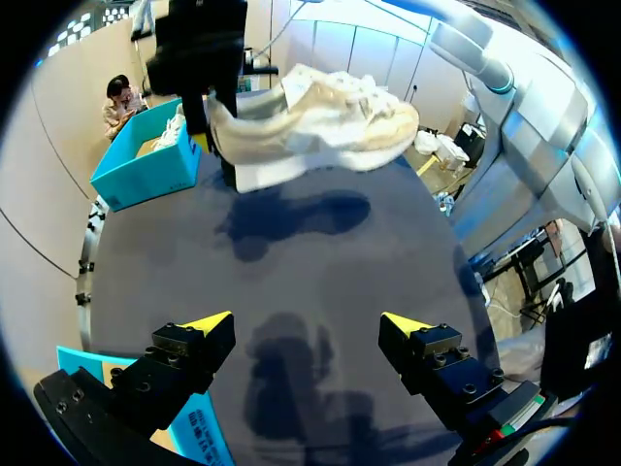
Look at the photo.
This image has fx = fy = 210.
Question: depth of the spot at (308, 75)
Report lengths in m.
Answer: Close to 0.18 metres.

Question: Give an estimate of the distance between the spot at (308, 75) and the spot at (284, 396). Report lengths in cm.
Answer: Just about 46 centimetres.

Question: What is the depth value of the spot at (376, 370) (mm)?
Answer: Looks like 291 millimetres.

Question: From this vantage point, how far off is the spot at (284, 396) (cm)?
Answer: I'd say 26 centimetres.

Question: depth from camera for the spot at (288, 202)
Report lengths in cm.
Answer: About 46 centimetres.

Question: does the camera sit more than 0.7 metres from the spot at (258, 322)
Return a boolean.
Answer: false

